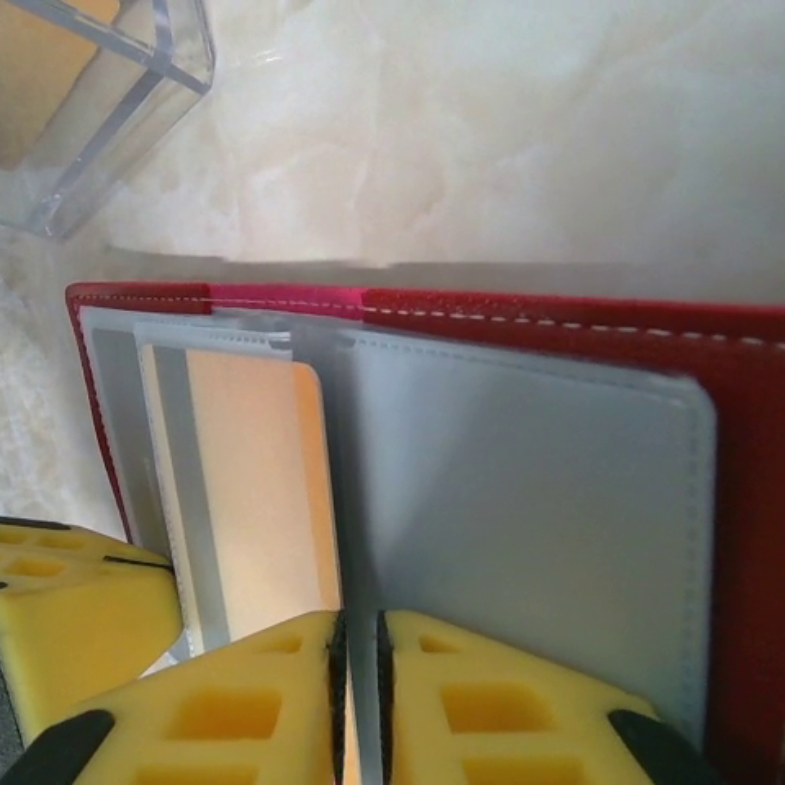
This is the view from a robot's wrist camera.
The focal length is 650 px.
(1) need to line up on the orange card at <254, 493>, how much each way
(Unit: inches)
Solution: 0.7 inches to the left, 0.4 inches up
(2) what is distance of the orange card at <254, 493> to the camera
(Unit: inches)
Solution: Around 4.4 inches
